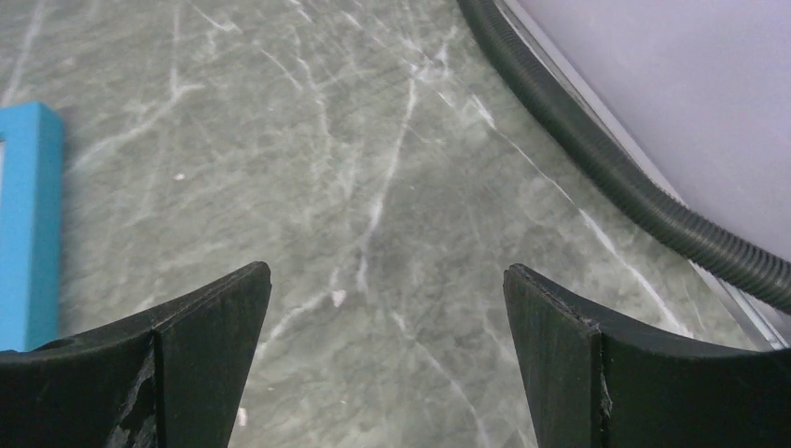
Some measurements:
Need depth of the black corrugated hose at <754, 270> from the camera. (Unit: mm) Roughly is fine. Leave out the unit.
210

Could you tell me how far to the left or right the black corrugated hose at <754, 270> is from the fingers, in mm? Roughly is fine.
right by 190

